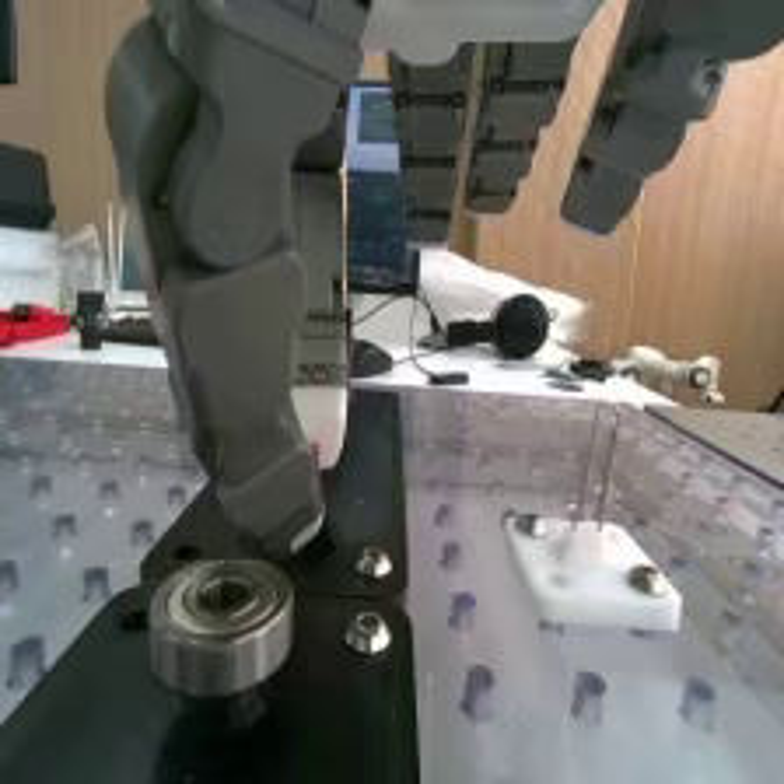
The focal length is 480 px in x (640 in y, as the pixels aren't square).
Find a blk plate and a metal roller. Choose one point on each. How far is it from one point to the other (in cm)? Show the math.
Blk plate: pixel (351, 719), depth: about 8.4 cm
Metal roller: pixel (218, 621), depth: about 7.8 cm
Difference across the image: about 2.6 cm
Depth difference = 8.4 - 7.8 = 0.6 cm
Total distance = sqrt(difference across the image^2 + depth difference^2) = sqrt(2.6^2 + 0.6^2) = 2.7 cm
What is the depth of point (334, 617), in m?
0.109
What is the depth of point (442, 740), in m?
0.092
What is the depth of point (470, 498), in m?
0.190
